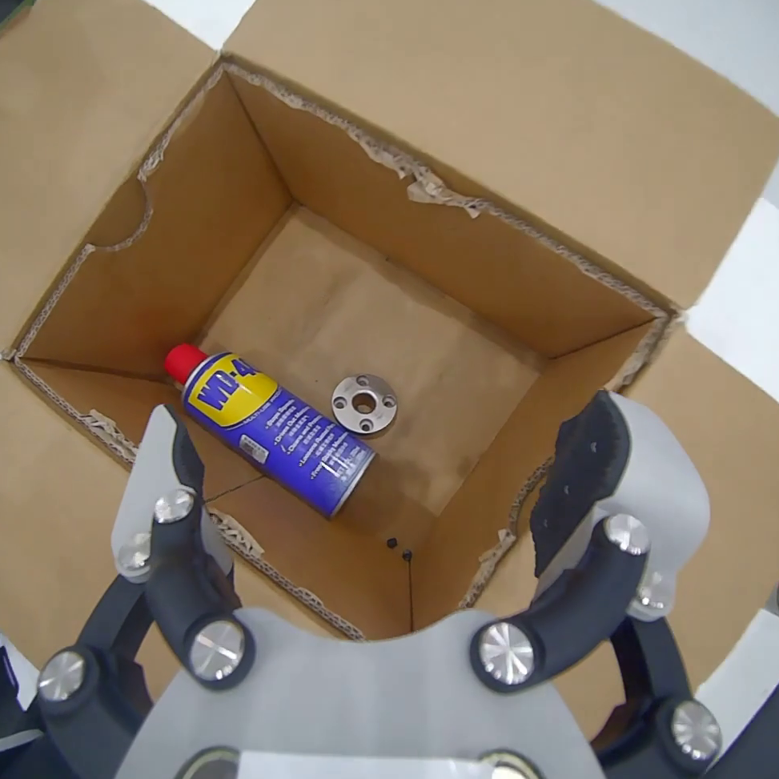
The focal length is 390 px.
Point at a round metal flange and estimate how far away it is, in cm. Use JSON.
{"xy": [365, 403], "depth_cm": 34.0}
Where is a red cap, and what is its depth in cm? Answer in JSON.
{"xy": [180, 363], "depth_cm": 31.5}
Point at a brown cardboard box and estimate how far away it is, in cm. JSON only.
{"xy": [479, 195], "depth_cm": 20.3}
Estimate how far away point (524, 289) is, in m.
0.253
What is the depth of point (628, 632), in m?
0.071
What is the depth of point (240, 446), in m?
0.298
